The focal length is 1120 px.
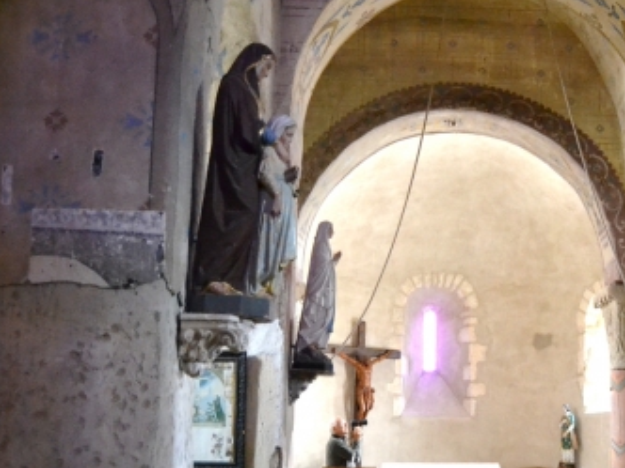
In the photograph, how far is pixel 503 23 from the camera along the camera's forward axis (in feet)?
41.3

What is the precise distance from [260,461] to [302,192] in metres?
3.63

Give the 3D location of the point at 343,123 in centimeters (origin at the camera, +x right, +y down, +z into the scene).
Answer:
(34, -120, 1218)

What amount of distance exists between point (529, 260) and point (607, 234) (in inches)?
266

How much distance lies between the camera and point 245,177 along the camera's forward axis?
17.8 ft

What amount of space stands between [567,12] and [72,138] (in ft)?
26.7

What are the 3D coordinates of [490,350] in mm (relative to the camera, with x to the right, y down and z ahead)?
(2969, 1951, 18540)

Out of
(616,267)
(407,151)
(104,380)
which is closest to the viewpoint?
(104,380)

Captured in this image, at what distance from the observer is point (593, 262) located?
17.7 metres

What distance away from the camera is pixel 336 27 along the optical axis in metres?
9.80

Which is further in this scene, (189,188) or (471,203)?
(471,203)

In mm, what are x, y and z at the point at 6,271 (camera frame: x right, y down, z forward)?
(-1308, 162, 4976)

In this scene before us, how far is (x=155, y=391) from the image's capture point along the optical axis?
16.1ft

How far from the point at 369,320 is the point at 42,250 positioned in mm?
14055

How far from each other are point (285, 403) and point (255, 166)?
4014 mm

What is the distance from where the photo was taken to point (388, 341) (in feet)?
61.5

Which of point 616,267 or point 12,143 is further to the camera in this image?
point 616,267

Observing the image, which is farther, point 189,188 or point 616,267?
point 616,267

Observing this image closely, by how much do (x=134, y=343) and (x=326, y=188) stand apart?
751cm

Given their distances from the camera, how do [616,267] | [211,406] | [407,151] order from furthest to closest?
[407,151] > [616,267] > [211,406]

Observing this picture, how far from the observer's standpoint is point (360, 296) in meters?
18.5

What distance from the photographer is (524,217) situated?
720 inches

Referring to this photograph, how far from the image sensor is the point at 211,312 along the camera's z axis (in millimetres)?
5132
